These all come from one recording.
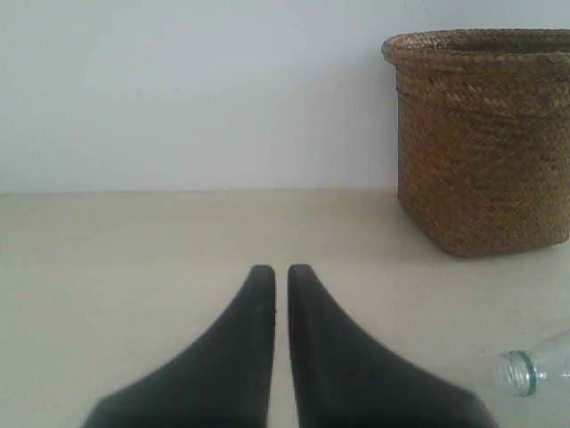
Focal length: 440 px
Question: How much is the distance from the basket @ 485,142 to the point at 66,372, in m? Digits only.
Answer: 0.445

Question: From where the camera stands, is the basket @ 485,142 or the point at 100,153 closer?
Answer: basket @ 485,142

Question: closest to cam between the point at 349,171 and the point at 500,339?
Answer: point at 500,339

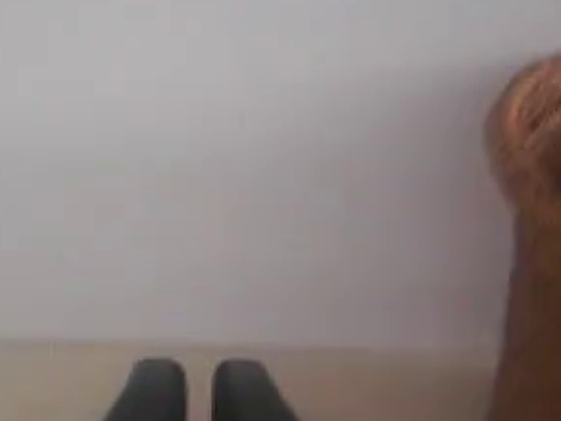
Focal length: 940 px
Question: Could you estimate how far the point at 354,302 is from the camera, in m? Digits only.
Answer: 0.603

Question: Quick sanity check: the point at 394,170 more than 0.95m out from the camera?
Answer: no

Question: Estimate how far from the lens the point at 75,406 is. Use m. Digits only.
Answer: 0.588

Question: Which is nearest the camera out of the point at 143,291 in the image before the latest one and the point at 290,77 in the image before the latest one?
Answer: point at 143,291 in the image before the latest one

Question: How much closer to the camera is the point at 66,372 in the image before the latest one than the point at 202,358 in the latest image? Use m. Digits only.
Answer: 0.256

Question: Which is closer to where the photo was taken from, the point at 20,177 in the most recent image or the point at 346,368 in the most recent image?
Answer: point at 20,177 in the most recent image

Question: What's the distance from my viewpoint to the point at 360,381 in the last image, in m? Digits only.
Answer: 0.624

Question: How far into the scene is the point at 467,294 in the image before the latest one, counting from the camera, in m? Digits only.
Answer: 0.457

